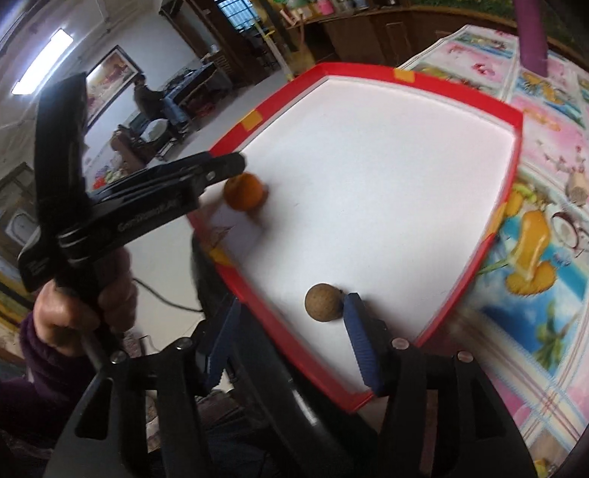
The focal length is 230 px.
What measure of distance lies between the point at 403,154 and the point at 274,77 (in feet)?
11.185

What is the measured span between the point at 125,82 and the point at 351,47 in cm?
424.5

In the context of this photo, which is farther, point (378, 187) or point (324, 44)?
point (324, 44)

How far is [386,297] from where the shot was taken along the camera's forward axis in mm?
121

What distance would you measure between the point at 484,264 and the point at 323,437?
0.137m

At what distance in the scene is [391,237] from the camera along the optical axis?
0.448ft

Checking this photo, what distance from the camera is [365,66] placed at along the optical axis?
20.9cm

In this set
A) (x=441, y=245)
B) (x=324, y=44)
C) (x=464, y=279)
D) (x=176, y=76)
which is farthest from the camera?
(x=176, y=76)

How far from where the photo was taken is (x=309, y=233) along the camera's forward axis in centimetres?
16.3

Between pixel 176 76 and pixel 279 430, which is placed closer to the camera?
pixel 279 430

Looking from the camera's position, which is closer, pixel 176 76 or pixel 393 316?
pixel 393 316

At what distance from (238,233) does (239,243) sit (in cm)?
1.0

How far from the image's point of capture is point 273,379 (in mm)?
120

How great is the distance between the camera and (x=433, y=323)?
0.314 ft

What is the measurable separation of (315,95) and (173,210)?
0.809 ft

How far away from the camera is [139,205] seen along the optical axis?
0.091 meters

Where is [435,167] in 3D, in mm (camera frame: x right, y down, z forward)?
(105, -53, 145)

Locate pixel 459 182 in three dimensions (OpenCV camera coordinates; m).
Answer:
(0.117, -0.040, 0.132)

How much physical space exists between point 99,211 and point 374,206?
0.163 m

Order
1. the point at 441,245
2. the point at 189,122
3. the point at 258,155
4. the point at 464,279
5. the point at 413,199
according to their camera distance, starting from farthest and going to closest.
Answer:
the point at 189,122
the point at 258,155
the point at 413,199
the point at 441,245
the point at 464,279

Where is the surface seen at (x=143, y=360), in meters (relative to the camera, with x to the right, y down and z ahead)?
(-0.057, 0.046, 0.066)

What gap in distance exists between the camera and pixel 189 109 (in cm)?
301.5

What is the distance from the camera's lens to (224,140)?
242mm
